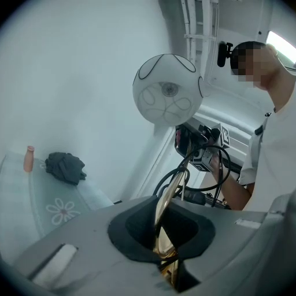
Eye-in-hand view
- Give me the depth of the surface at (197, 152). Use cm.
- 23.4 cm.
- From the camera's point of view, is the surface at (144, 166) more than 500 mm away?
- Yes.
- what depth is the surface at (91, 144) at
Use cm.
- 69.2 cm.
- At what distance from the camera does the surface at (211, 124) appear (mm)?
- 1021 mm.
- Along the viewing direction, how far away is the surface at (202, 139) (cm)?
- 22.7 cm.
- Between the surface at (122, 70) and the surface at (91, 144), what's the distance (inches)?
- 27.7 in.
